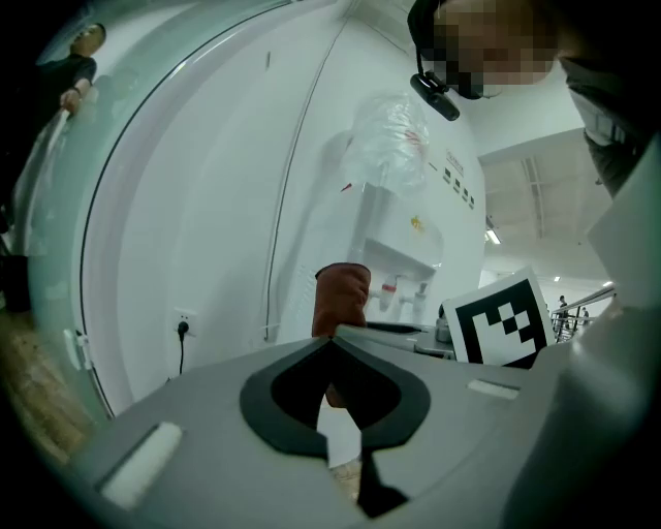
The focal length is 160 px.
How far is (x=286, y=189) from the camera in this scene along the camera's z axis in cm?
47.7

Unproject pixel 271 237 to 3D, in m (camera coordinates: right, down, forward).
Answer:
(-0.182, -0.080, 0.474)

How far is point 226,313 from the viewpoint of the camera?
17.42 inches

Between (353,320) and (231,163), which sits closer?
(353,320)

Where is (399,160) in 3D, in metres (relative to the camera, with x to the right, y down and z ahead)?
(0.177, -0.256, 0.333)

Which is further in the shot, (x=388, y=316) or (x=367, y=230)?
(x=388, y=316)

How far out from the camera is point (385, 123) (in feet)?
1.09

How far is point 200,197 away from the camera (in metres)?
0.38

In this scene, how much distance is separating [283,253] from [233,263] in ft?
0.52

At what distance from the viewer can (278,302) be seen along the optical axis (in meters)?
0.50

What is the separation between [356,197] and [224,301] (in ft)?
1.58

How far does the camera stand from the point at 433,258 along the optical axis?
0.33 meters

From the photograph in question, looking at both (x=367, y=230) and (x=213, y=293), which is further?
(x=213, y=293)

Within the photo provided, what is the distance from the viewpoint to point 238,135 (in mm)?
395

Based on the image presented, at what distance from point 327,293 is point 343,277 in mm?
26

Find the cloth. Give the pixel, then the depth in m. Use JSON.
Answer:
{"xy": [341, 301], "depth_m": 0.174}

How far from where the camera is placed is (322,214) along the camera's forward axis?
0.39 metres

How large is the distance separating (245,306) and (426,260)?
1.736ft
